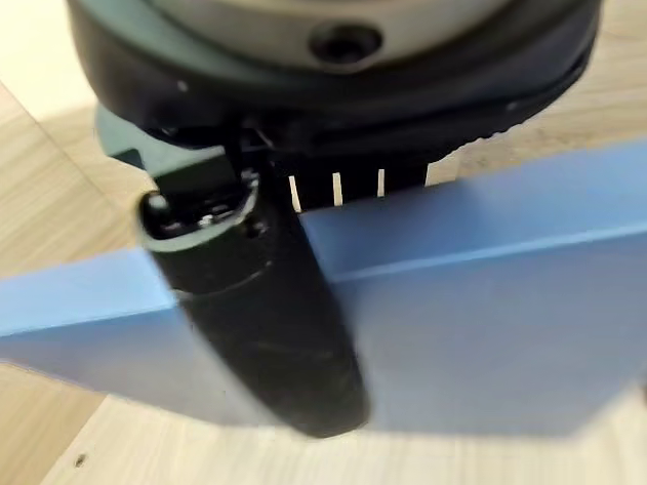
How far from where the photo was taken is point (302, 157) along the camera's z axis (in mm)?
63

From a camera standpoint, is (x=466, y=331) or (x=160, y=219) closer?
(x=160, y=219)

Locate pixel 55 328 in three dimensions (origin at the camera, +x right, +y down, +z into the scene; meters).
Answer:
(-0.083, 0.027, 0.094)

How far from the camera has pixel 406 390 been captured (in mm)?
128

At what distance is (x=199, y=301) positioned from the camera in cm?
6.3

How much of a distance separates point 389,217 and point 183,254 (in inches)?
1.86

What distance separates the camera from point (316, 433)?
0.299 ft

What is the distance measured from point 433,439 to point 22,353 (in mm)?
202

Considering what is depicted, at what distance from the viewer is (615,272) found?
6.8 cm

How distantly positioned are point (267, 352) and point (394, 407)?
0.338 ft

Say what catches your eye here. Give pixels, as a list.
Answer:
- cabinet (57,202)
- folder (488,306)

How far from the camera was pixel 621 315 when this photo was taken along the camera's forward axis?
79 mm

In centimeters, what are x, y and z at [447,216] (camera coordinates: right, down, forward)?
(2.9, -0.6, 7.3)

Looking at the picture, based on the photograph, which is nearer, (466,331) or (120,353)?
(466,331)

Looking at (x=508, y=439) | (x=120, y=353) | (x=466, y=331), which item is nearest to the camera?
(x=466, y=331)

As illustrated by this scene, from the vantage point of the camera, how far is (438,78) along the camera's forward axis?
4.3 centimetres

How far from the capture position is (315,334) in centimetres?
7.3

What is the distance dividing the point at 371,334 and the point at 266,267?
1.63 inches
